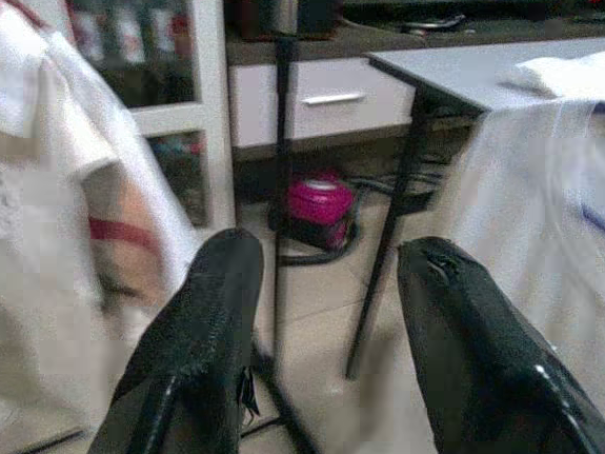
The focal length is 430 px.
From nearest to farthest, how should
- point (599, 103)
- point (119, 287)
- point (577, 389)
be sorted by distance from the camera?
point (577, 389)
point (599, 103)
point (119, 287)

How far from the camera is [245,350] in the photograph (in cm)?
7.2

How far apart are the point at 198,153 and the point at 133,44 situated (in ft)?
1.007

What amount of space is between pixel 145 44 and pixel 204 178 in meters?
0.367

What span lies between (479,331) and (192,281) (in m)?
0.048

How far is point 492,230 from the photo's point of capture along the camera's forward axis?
1.144 feet

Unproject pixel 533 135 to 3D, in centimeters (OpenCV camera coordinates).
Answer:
(17.1, -6.8, 31.7)

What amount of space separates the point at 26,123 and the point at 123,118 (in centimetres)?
7.8

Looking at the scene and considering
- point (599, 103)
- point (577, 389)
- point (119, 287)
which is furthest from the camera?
point (119, 287)

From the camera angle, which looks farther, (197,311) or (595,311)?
(595,311)

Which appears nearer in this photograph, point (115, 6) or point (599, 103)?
point (599, 103)

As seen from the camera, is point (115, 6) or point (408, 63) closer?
point (408, 63)

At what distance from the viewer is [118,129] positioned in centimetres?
34.7

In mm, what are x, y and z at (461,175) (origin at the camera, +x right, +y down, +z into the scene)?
(137, -44, 370)

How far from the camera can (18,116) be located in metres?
0.343

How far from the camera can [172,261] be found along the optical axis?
0.405 m

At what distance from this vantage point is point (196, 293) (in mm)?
71

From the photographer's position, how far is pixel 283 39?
0.541 meters

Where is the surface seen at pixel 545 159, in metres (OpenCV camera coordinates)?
(0.178, -0.049, 0.314)

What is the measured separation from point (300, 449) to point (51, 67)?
80.5 centimetres

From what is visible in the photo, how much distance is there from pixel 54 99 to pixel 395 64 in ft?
1.364

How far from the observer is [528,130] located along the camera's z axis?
320 mm

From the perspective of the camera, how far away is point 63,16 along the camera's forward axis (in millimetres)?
825
